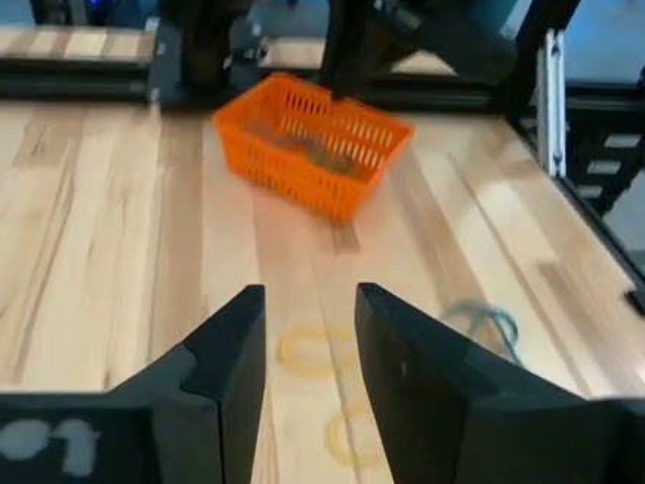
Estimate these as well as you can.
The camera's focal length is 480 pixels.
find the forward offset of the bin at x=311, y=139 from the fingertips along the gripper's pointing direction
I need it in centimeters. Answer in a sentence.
Measured along the approach axis, the fingertips are short of the bin at x=311, y=139 by 40.2 cm.
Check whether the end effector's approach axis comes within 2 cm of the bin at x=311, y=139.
No.
